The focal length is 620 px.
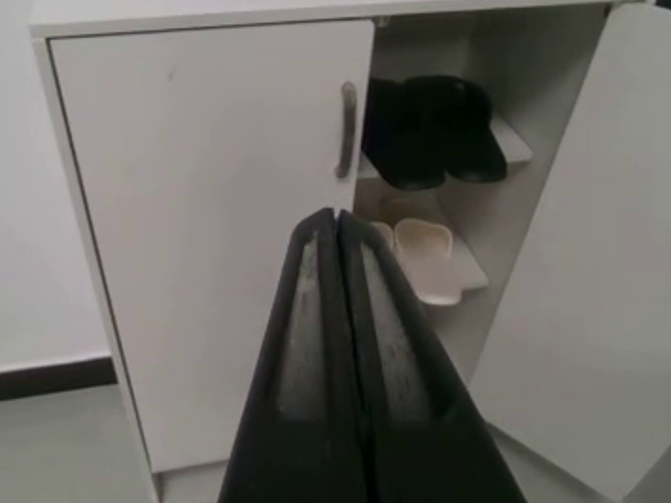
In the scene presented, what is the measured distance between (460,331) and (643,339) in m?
0.29

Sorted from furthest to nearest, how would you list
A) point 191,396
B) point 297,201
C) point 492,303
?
point 492,303, point 191,396, point 297,201

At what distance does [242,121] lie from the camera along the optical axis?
18.35 inches

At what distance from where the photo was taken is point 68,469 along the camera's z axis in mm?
907

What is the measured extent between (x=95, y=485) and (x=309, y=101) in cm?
71.1

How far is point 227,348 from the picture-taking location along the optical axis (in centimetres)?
64.0

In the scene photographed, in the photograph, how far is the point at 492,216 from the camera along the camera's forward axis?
0.79 meters

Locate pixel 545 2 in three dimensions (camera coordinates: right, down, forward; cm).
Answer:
(15.4, -18.5, 47.9)

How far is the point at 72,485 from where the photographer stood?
0.89 meters

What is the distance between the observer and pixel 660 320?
647 mm

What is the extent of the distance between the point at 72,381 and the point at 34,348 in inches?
3.57

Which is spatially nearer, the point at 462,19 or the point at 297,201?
the point at 297,201

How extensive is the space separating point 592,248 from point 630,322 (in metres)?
0.09

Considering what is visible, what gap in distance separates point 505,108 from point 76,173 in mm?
487

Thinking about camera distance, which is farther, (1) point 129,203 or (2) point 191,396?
(2) point 191,396

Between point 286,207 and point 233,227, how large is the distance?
0.05 metres

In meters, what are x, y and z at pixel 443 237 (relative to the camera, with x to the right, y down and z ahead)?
(0.138, -0.019, 0.831)

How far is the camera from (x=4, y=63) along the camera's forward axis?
643mm

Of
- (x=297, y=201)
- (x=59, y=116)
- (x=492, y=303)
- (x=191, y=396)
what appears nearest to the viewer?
(x=59, y=116)

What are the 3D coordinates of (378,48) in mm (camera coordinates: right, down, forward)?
(50, -246, 763)

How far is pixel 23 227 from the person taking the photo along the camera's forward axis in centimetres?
78.2

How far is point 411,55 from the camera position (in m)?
0.79

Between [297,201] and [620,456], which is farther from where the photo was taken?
[620,456]
